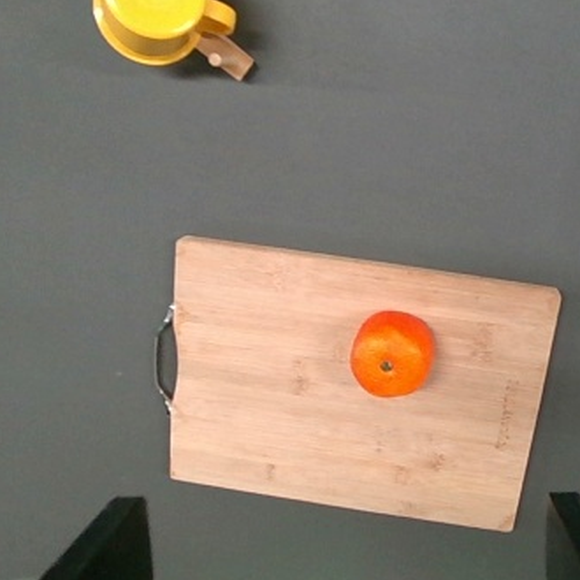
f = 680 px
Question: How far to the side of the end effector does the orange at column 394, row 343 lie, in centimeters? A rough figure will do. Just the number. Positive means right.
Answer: 1

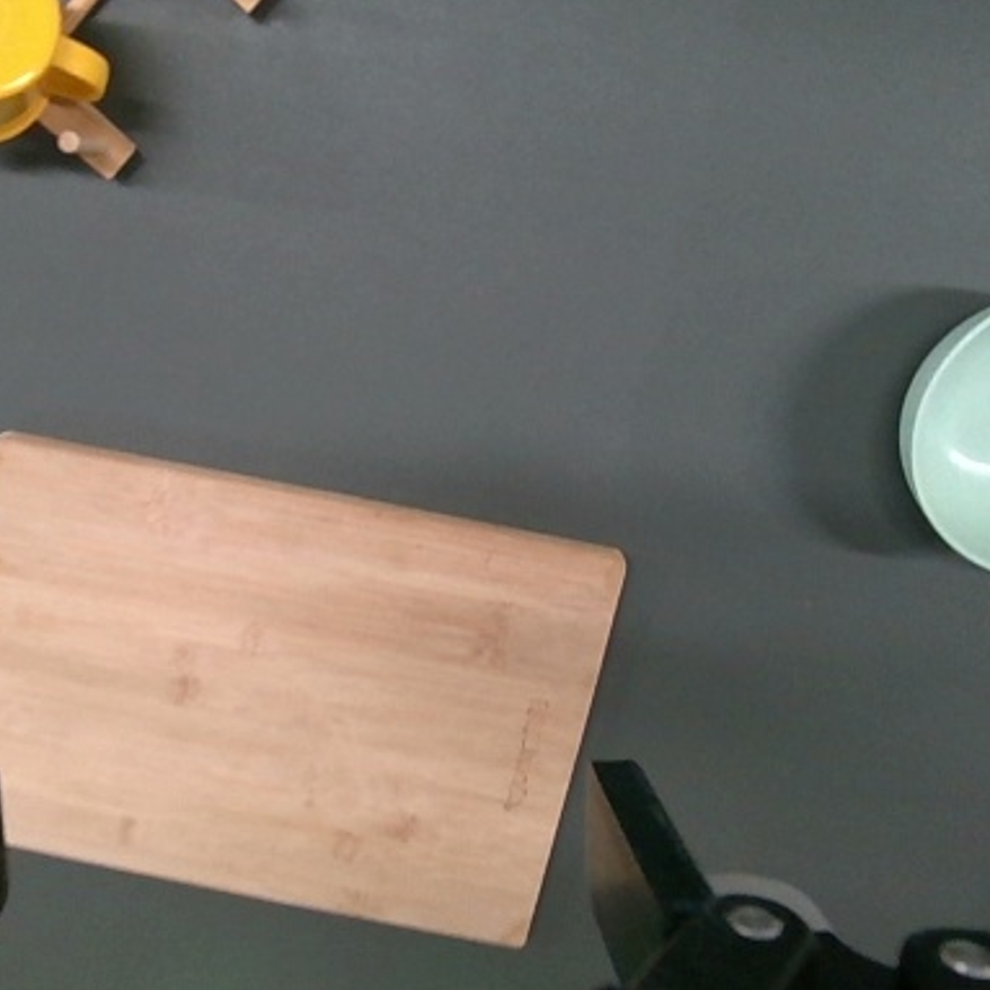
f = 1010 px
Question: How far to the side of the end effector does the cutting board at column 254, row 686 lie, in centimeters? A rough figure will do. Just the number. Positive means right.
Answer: -5

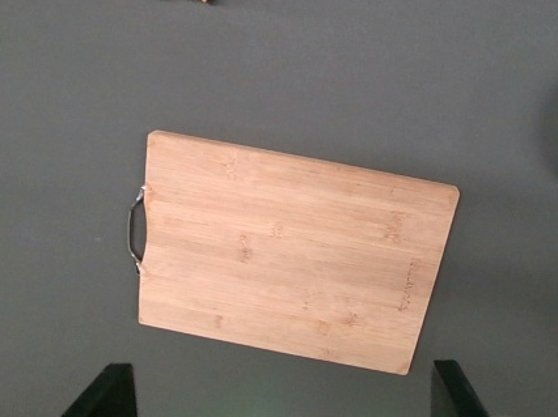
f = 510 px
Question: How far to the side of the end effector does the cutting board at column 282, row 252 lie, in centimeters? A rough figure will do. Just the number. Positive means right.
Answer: -3

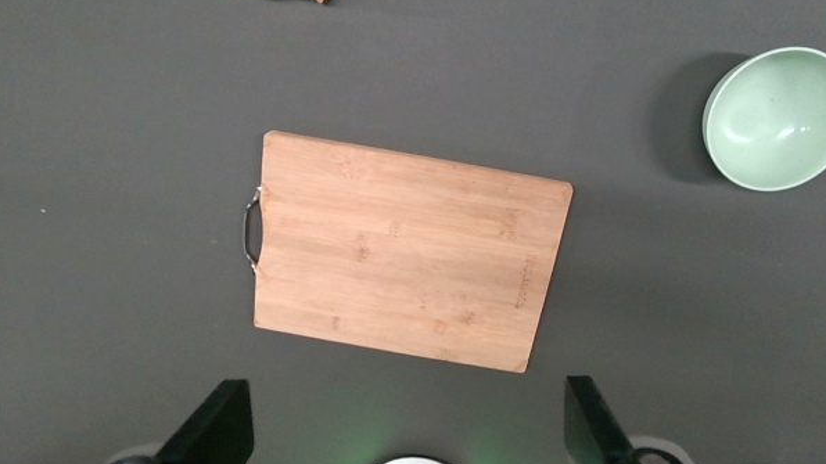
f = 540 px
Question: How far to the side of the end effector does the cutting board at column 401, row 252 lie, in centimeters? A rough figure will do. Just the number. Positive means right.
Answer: -4

